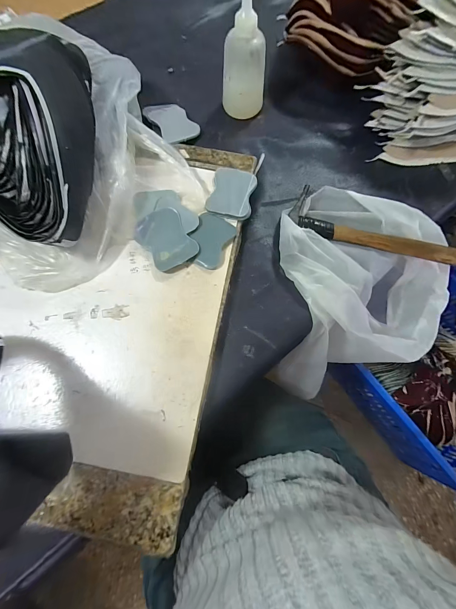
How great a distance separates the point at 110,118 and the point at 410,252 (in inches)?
17.01

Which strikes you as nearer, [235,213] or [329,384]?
[235,213]

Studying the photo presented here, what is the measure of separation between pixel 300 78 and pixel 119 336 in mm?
520

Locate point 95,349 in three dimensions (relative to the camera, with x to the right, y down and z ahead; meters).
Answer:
(-0.155, 0.053, 0.308)

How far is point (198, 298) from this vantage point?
12.88 inches

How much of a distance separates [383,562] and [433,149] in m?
0.51

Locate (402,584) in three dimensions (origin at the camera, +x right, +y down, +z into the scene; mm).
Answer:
(93, 149, 141)

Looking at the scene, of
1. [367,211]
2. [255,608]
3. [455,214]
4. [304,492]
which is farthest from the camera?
[455,214]

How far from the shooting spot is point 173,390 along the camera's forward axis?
29.4cm

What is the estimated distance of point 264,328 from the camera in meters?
0.33

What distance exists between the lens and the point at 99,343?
31.0 cm

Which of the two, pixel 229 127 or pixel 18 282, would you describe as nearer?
pixel 18 282

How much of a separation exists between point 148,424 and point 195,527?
0.18 metres

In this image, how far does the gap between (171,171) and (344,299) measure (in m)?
0.29

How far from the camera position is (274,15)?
1.565 feet

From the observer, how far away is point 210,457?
1.349ft

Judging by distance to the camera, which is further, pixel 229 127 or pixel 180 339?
pixel 229 127

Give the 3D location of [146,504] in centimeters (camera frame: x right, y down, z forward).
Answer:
(-8.0, 19.7, 26.1)

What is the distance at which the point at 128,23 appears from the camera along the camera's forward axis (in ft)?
1.58

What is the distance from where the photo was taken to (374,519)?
25.3 cm

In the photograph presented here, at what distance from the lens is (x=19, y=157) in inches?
10.51

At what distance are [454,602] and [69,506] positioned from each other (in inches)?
11.87

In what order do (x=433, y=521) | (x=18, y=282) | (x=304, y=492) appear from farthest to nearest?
1. (x=433, y=521)
2. (x=18, y=282)
3. (x=304, y=492)
